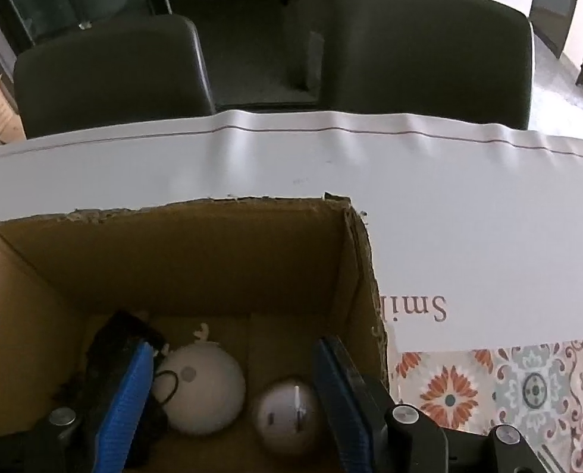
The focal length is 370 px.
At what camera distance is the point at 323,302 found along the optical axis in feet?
0.880

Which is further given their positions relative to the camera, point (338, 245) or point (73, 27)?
point (73, 27)

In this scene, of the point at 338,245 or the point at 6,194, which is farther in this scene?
the point at 6,194

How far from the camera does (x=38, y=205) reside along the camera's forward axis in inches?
15.41

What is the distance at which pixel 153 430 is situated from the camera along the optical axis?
0.224m

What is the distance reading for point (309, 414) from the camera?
8.82 inches

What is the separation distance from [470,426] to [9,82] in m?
1.872

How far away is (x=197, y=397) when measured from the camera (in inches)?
9.16

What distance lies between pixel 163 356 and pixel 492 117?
0.624 meters

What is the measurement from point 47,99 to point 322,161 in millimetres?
459

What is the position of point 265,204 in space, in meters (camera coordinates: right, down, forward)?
(-0.013, -0.016, 0.182)

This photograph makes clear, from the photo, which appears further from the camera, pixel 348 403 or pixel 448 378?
pixel 448 378

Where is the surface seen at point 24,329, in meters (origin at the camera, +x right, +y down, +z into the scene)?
(-0.192, 0.068, 0.209)

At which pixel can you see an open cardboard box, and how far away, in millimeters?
(167, 258), 214 millimeters

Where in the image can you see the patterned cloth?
(554, 400)

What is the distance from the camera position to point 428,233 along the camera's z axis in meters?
0.348

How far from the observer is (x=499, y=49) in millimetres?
491

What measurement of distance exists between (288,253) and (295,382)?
99mm

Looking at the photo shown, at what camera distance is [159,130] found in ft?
1.473
